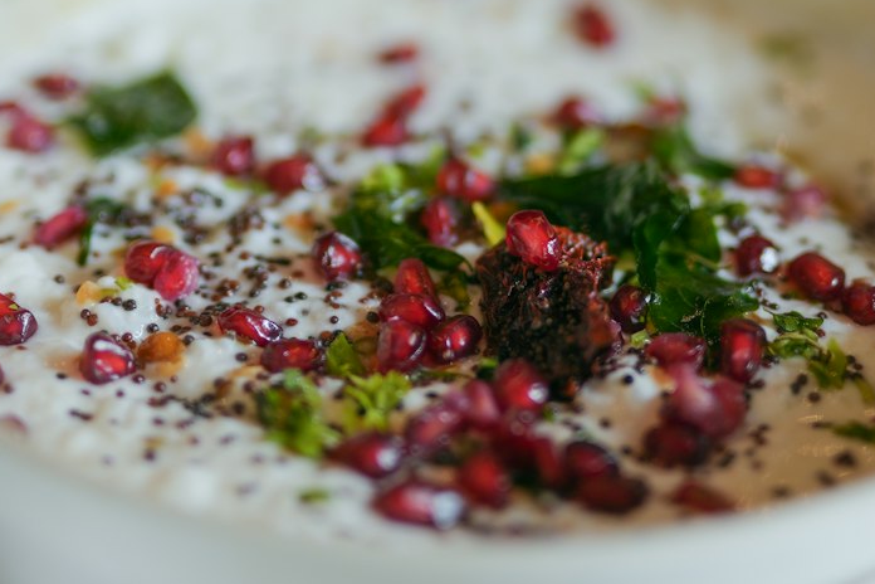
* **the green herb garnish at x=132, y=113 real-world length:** 2.1 cm
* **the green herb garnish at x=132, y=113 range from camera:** 47.0 cm
